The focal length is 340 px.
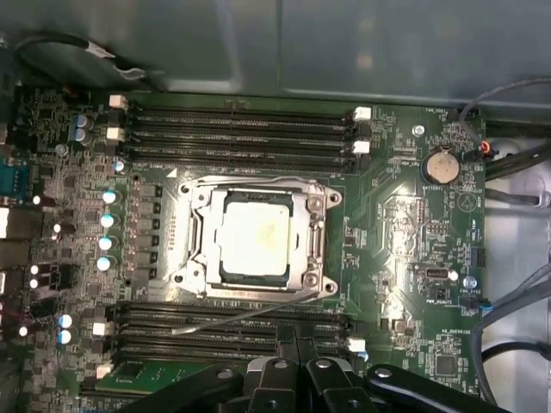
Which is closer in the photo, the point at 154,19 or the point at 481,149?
the point at 154,19

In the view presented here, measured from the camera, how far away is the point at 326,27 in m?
0.146

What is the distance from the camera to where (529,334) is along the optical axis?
223 millimetres

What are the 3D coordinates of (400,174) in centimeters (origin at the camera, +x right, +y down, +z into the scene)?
(8.1, -2.3, 21.6)

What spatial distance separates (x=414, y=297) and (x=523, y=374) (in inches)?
3.69

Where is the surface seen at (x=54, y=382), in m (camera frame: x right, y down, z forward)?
(-0.136, 0.107, 0.209)

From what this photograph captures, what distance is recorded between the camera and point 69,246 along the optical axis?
214 mm

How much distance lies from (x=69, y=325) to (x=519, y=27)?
27.3 cm

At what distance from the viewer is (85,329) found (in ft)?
0.690

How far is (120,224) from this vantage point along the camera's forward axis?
21.5 cm

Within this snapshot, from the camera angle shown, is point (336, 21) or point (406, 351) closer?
point (336, 21)

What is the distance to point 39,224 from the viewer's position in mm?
214

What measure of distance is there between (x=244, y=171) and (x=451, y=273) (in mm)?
140

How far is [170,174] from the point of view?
217 mm

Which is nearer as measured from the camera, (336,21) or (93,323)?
(336,21)

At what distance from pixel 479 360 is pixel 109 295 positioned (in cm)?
22.8

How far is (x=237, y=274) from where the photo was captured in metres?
0.209
